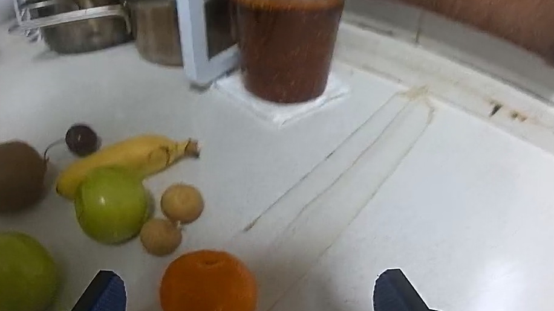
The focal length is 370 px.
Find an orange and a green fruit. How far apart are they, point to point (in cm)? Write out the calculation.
Orange: pixel (207, 289), depth: about 16.4 cm
Green fruit: pixel (19, 278), depth: about 16.7 cm
Gap in the image plane: about 10.4 cm
Depth gap = 16.7 - 16.4 = 0.3 cm
Straight-line distance = sqrt(gap in the image plane^2 + depth gap^2) = sqrt(10.4^2 + 0.3^2) = 10.4 cm
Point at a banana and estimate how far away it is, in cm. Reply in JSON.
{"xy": [144, 156], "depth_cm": 26.0}
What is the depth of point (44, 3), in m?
0.412
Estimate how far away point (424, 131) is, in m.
0.317
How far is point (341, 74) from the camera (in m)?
0.398
